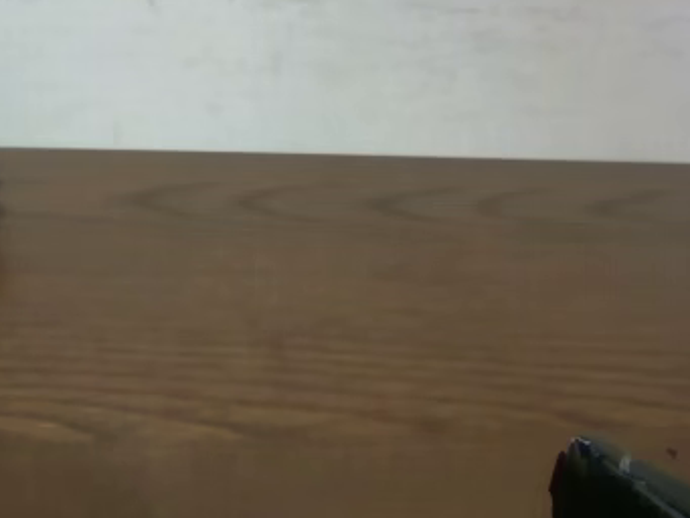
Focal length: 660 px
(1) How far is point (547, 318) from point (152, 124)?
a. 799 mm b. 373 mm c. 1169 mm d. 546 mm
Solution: b. 373 mm
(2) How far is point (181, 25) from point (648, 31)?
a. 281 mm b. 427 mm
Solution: b. 427 mm
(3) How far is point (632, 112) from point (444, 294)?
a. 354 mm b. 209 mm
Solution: a. 354 mm
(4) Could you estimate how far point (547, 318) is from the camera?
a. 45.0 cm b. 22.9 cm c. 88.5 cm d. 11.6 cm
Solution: a. 45.0 cm
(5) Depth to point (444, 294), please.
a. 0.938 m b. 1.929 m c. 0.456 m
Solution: c. 0.456 m
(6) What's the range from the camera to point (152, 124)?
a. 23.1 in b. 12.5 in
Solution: a. 23.1 in
